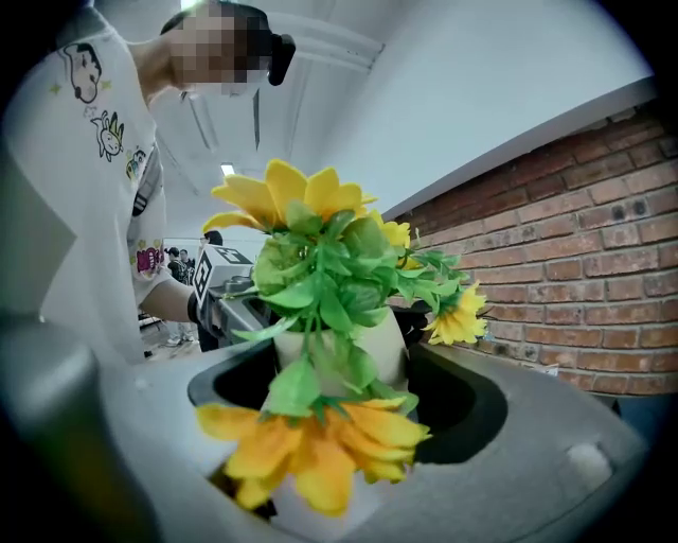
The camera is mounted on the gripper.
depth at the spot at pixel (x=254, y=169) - 2431 mm
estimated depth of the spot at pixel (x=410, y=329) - 450 mm
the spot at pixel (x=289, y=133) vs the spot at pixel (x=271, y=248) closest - The spot at pixel (x=271, y=248)
